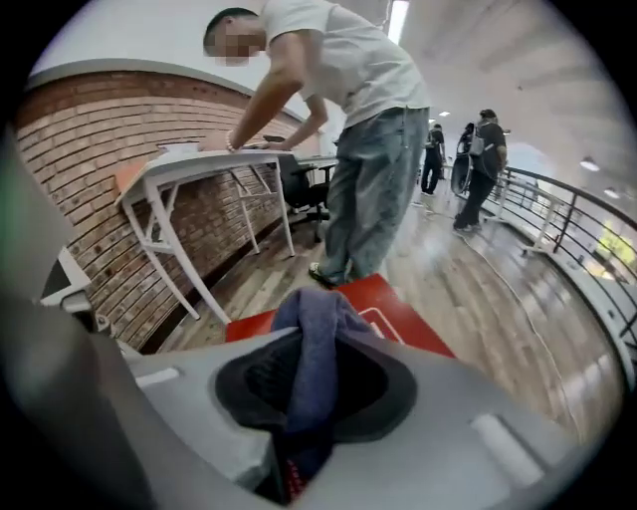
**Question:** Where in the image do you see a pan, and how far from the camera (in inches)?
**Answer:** no pan visible

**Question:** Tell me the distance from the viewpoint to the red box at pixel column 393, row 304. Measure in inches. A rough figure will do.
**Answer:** 5

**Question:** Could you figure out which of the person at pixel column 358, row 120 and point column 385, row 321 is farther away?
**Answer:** person at pixel column 358, row 120

